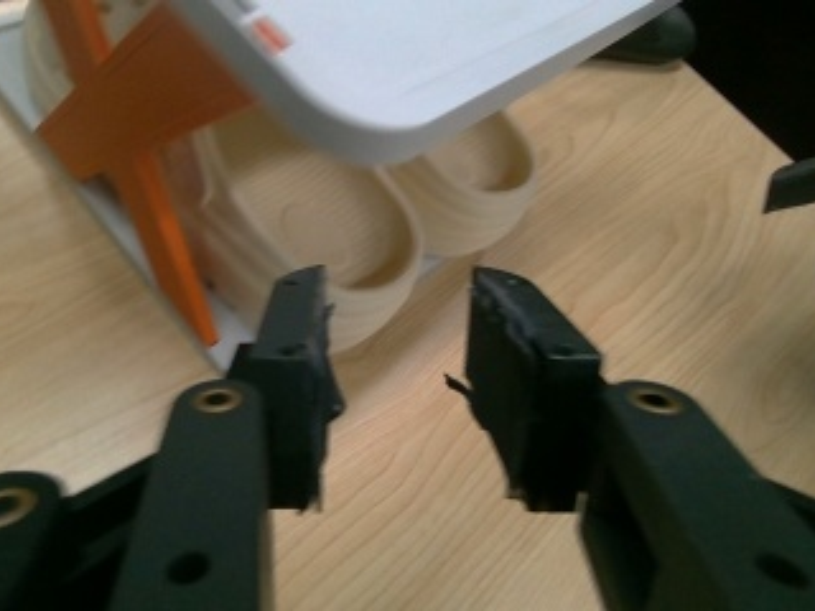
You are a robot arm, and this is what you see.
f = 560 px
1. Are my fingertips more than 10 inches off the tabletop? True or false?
False
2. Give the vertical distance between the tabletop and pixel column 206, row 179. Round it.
About 3 inches
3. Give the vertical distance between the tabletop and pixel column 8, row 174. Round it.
About 0 inches
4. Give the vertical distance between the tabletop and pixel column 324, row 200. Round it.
About 2 inches
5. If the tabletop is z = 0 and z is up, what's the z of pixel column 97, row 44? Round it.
About 4 inches
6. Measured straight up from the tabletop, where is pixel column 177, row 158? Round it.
About 3 inches
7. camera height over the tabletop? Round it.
About 10 inches
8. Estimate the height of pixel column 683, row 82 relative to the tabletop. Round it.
About 0 inches
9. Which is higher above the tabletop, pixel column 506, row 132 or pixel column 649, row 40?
Pixel column 506, row 132
